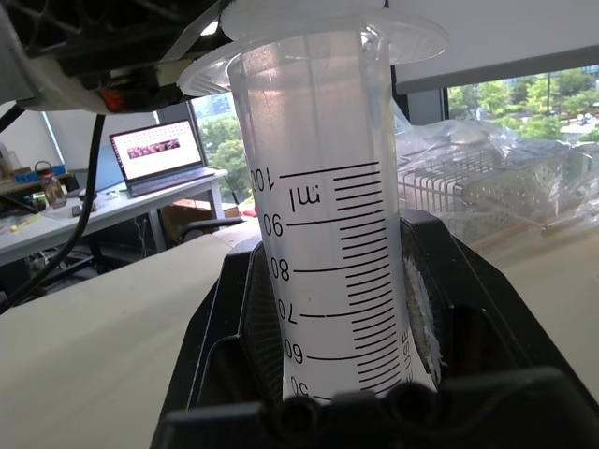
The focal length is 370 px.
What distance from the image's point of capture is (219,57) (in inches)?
3.08

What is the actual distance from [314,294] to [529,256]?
12.87 inches

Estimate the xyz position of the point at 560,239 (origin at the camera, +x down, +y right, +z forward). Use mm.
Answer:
(14, 238, 329)

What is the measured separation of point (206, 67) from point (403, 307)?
0.07 m

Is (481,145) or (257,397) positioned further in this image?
(481,145)

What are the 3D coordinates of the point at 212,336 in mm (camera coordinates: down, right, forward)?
(19, -14, 64)

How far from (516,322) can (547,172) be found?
0.33m

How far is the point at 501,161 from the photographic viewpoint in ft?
1.14

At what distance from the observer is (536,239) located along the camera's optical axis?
32.4 cm

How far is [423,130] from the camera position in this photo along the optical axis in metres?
0.45

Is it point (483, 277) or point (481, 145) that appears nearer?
point (483, 277)

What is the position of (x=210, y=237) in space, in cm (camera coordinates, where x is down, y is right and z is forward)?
(2.1, -13.1, 57.6)

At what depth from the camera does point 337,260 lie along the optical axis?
77mm

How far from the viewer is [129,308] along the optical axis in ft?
1.26

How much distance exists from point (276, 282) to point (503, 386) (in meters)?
0.05

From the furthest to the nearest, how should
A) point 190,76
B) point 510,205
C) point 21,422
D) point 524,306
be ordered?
point 510,205 → point 21,422 → point 190,76 → point 524,306

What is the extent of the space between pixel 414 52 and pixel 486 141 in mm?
341

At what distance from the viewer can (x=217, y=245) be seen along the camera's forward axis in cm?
53.8

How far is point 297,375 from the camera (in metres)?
0.09

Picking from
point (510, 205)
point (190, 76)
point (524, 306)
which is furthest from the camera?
point (510, 205)

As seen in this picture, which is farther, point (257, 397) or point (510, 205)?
point (510, 205)

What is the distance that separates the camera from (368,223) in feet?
0.25
